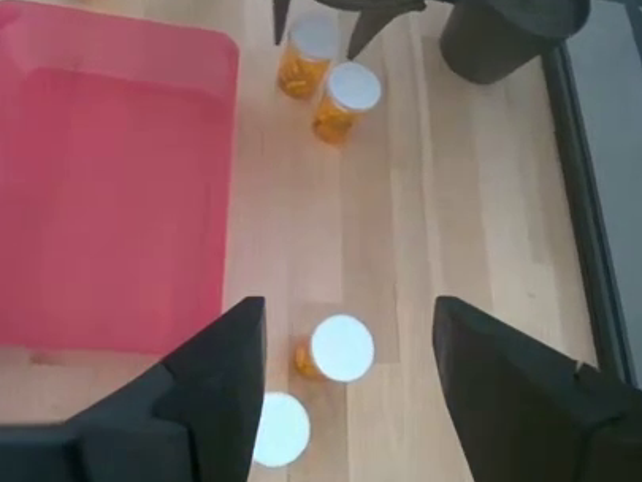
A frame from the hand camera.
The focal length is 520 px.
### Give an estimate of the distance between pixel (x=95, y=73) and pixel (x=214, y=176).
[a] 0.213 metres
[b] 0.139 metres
b

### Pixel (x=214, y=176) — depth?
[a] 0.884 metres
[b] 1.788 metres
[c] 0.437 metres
c

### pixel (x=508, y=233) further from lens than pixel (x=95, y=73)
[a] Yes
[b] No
a

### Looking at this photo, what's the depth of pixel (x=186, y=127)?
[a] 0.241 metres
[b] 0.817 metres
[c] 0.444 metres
c

